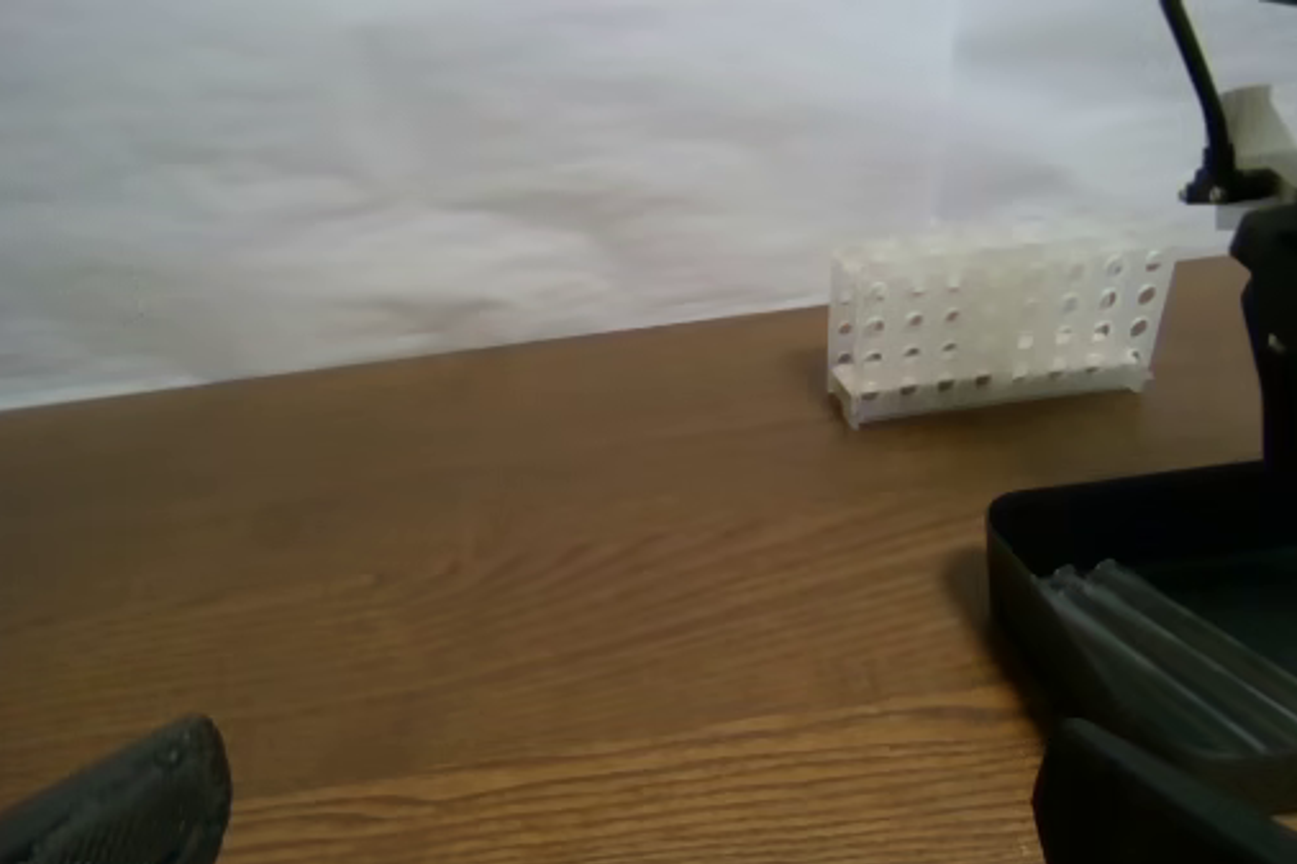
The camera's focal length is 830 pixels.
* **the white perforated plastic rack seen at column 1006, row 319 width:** 0.09m
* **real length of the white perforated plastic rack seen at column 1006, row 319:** 0.18m
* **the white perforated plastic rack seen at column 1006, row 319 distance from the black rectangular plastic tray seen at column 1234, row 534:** 0.16m
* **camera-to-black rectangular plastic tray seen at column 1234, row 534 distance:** 0.35m
